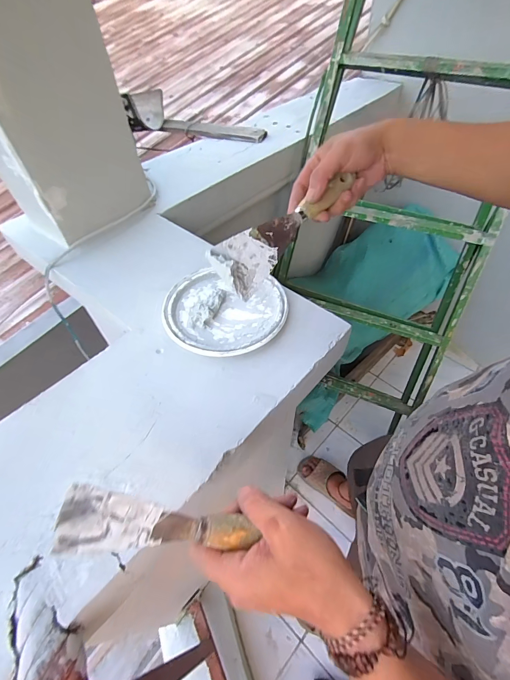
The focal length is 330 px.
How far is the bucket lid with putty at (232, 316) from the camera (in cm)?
47.0
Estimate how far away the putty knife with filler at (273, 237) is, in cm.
38.1
